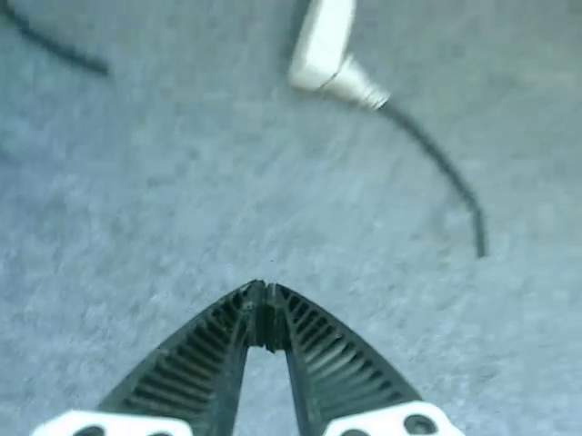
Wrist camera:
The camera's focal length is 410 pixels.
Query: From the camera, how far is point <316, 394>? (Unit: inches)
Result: 3.3
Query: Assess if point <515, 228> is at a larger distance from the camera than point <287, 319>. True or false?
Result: true
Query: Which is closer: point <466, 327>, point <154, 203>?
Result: point <154, 203>
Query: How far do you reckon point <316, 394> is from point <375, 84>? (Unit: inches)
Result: 8.7
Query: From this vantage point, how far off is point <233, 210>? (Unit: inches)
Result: 9.6
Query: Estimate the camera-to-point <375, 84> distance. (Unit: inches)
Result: 10.3
